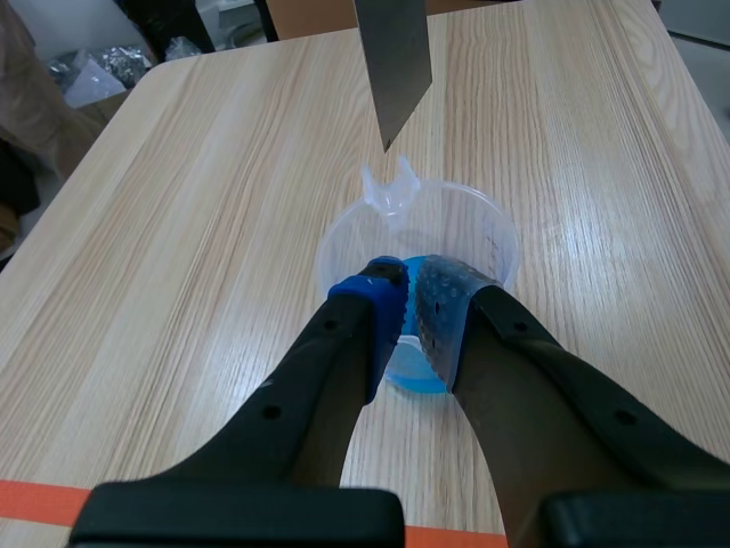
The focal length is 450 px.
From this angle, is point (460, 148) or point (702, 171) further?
point (460, 148)

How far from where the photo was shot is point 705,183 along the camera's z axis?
303 millimetres

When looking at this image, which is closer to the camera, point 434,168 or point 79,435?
point 79,435

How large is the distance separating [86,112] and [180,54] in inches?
18.13

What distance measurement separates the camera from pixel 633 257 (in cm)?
28.0

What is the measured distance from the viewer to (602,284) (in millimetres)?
273

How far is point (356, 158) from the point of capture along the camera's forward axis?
1.305ft

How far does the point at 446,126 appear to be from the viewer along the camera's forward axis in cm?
39.8

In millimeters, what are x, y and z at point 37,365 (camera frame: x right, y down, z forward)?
(-247, 62, 330)

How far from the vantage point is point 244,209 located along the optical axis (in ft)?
1.271

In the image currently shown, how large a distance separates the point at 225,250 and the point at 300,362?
1.000 ft

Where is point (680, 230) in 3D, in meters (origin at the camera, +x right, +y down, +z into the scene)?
(0.200, -0.033, 0.285)

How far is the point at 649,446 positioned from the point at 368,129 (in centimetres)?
39.6

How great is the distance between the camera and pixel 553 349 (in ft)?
0.263

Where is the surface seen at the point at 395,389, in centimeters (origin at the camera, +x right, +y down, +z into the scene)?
(1.5, 6.2, 26.0)

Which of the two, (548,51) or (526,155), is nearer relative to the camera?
(526,155)

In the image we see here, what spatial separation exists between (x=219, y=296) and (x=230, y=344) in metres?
0.046

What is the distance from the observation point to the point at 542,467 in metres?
0.076

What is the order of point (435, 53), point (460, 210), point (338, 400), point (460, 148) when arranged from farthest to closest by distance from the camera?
1. point (435, 53)
2. point (460, 148)
3. point (460, 210)
4. point (338, 400)

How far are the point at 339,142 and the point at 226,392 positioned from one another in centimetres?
24.9

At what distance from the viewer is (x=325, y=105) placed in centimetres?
46.0

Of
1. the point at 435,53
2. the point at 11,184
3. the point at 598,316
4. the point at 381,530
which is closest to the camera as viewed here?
the point at 381,530

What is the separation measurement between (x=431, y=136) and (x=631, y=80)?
0.178m
